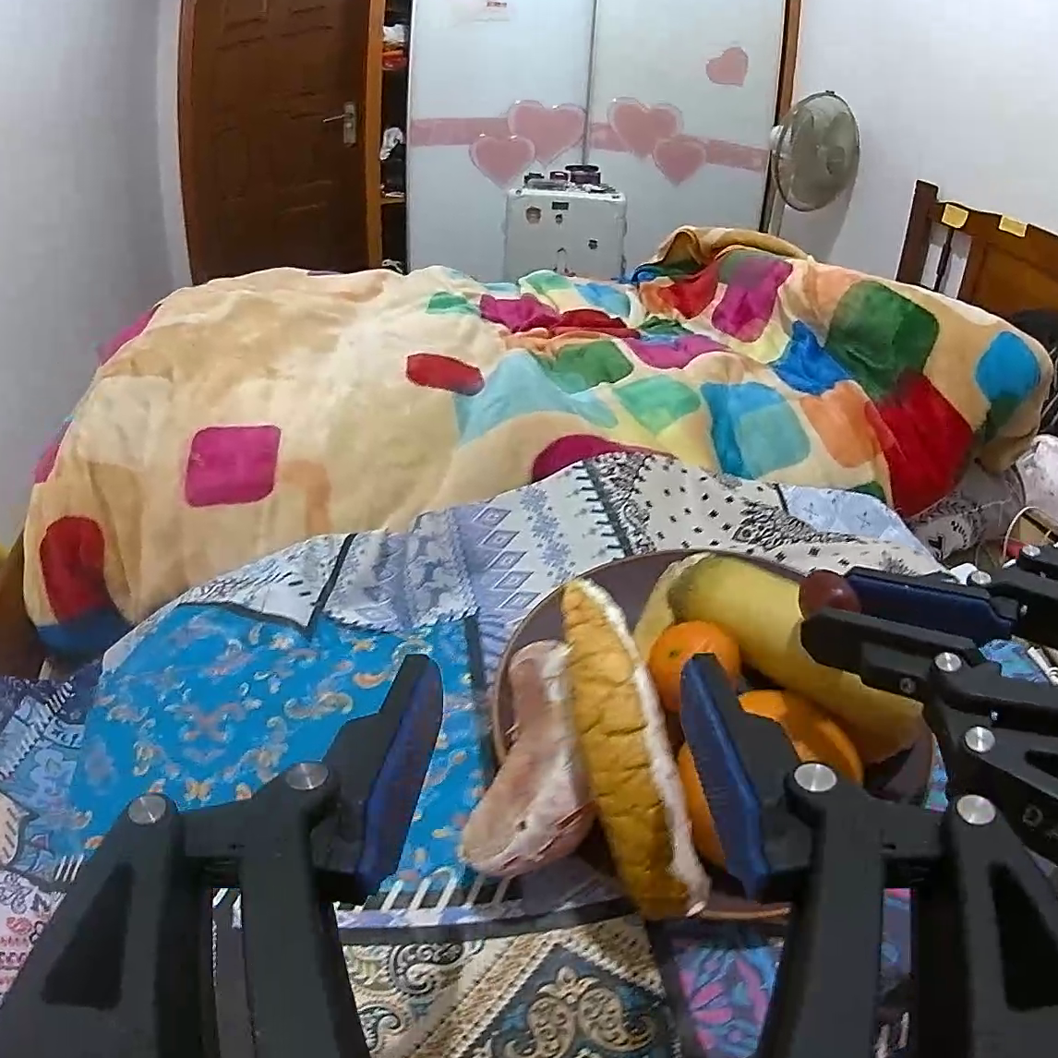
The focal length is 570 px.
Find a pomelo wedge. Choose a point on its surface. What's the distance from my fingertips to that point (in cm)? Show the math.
Where the fingertips would meet: pixel (562, 671), depth ≈ 13.1 cm
Pomelo wedge: pixel (618, 751), depth ≈ 14.5 cm
Ahead = object depth - fingertip depth = 14.5 - 13.1 = 1.4 cm
Right of the fingertips ≈ 1.5 cm
Down from the fingertips ≈ 2.7 cm
Straight-line distance = √(ahead² + right² + down²) = √(1.4² + 1.5² + 2.7²) = 3.4 cm
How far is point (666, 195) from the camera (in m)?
1.82
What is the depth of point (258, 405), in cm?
47.9
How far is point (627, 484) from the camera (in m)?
0.42
